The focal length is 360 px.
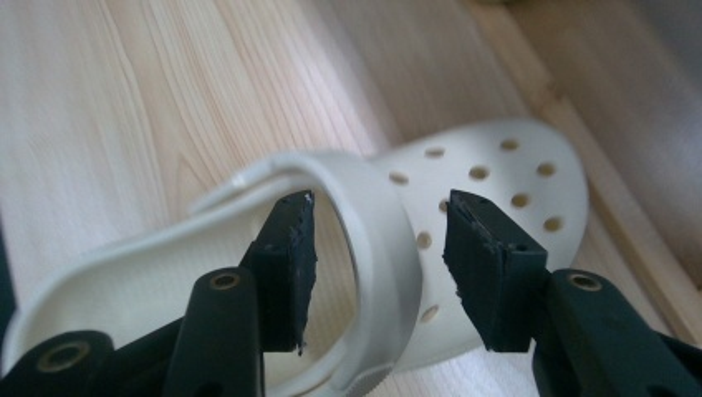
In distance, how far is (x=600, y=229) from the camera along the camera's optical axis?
0.218 metres

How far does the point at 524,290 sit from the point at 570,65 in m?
0.238

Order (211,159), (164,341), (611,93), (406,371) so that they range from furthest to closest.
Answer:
(611,93), (211,159), (406,371), (164,341)

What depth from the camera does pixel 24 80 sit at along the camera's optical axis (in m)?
0.221

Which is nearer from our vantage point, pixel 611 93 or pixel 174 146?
pixel 174 146

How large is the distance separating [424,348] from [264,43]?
211 mm

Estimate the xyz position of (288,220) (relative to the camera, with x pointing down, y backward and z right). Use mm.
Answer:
(5, -85, -14)

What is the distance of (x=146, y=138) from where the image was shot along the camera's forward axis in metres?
0.215

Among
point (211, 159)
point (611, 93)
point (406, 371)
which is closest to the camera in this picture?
point (406, 371)

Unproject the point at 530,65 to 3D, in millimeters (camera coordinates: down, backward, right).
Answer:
(-89, -240, 121)

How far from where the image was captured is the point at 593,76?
0.246m

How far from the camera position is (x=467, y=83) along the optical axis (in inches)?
9.50

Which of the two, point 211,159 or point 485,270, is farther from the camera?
point 211,159

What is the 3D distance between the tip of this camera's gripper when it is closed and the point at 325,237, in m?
0.091

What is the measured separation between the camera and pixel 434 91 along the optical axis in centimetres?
23.8

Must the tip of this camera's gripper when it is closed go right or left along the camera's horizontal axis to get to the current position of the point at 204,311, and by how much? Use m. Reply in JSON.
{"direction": "left", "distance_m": 0.033}

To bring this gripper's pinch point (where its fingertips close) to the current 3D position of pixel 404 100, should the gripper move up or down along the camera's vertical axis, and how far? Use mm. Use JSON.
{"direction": "up", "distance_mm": 70}

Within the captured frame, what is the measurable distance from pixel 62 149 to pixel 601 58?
355 mm

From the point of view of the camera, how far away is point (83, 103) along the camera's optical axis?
219 mm

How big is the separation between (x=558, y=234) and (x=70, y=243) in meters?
0.271

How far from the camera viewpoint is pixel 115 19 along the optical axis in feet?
0.779

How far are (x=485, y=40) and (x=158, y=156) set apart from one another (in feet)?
0.751

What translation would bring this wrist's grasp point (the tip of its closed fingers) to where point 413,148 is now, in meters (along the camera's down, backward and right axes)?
(-0.037, -0.105, 0.029)

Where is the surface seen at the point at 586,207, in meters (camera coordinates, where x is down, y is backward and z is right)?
(0.006, -0.214, 0.141)

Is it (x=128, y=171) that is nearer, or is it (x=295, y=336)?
(x=295, y=336)

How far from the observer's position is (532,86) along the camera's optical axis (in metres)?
0.236

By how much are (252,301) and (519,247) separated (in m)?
0.053
